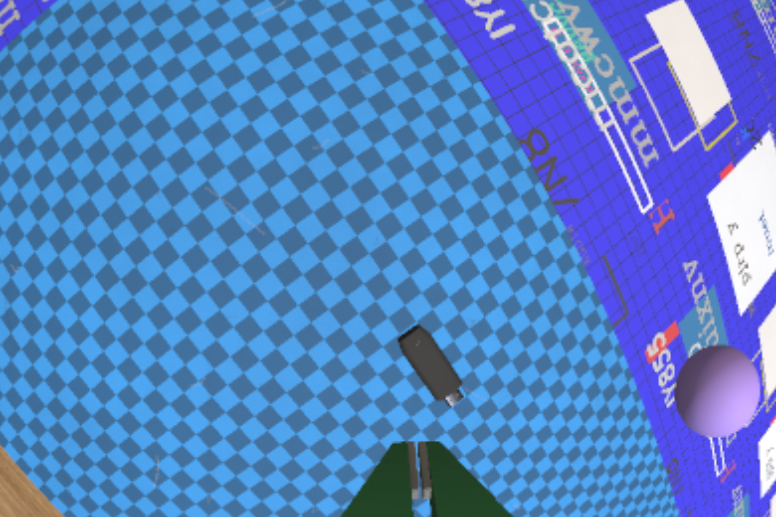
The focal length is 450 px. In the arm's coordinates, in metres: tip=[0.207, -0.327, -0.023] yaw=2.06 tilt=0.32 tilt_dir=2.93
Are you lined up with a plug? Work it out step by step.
Plug: pixel (430, 364)
Spot straight below the gripper: (378, 384)
Gap right in the picture ~ 0.021 m
Gap up in the picture ~ 0.010 m
Picture right, in the arm's axes = (cos(yaw), sin(yaw)) = (cos(2.06), sin(2.06)) = (-0.470, 0.883)
Picture up, in the arm's axes = (-sin(yaw), cos(yaw)) = (-0.883, -0.470)
Move = gap right * picture right + gap up * picture up = 0.021 * (-0.470, 0.883) + 0.010 * (-0.883, -0.470) = (-0.019, 0.014) m
New position = tip + move = (0.207, -0.327) + (-0.019, 0.014) = (0.188, -0.313) m
Distance to move = sqrt((-0.019)**2 + 0.014**2) = 0.024 m
Lined up (within 0.02 m)? 0.024 >= 0.02, so no
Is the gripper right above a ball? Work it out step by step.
Ball: pixel (717, 390)
Spot straight below the gripper: (378, 384)
Gap right in the picture ~ 0.180 m
Gap up in the picture ~ -0.013 m
Picture right, in the arm's axes = (cos(yaw), sin(yaw)) = (cos(2.06), sin(2.06)) = (-0.470, 0.883)
Picture up, in the arm's axes = (-sin(yaw), cos(yaw)) = (-0.883, -0.470)
Move = gap right * picture right + gap up * picture up = 0.180 * (-0.470, 0.883) + (-0.013) * (-0.883, -0.470) = (-0.073, 0.165) m
New position = tip + move = (0.207, -0.327) + (-0.073, 0.165) = (0.134, -0.162) m
Distance to move = sqrt((-0.073)**2 + 0.165**2) = 0.180 m
Lined up (within 0.02 m)? 0.180 >= 0.02, so no
